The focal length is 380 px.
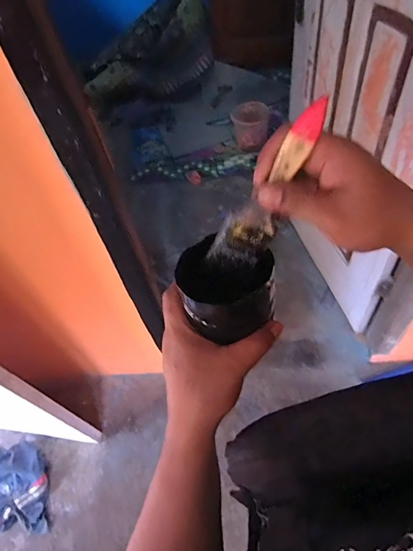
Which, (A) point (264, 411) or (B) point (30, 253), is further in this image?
(A) point (264, 411)

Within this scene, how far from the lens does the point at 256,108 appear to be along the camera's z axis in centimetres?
211.0

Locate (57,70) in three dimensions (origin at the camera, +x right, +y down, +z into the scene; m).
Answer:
(-0.225, -0.309, 0.578)

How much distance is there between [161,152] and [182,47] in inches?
29.06

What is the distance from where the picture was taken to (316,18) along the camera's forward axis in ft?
3.508

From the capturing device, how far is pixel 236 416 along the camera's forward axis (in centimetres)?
134.4

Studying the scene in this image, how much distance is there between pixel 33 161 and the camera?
2.631 ft

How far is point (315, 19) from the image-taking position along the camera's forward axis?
107.6cm

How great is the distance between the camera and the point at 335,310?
151.1 cm

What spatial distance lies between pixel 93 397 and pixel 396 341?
108.1cm

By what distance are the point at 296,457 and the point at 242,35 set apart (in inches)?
104.42

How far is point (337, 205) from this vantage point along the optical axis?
272mm

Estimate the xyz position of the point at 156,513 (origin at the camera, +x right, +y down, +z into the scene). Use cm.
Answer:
(-4.2, 20.1, 32.3)

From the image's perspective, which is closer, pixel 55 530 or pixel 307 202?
pixel 307 202

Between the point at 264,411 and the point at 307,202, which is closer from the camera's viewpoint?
the point at 307,202

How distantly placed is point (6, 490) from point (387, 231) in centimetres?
144.9

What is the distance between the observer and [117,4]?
7.455 feet

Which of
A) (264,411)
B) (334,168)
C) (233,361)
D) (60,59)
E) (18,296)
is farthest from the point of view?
(264,411)

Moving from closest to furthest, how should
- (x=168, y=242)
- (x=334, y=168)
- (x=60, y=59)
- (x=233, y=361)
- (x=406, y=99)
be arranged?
(x=334, y=168) < (x=233, y=361) < (x=60, y=59) < (x=406, y=99) < (x=168, y=242)

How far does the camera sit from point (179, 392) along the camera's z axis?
1.122 feet

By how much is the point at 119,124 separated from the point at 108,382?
4.942 feet

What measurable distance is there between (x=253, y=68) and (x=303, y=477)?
8.764ft

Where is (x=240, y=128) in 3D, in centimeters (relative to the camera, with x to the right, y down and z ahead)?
(18.8, -80.5, 210.6)
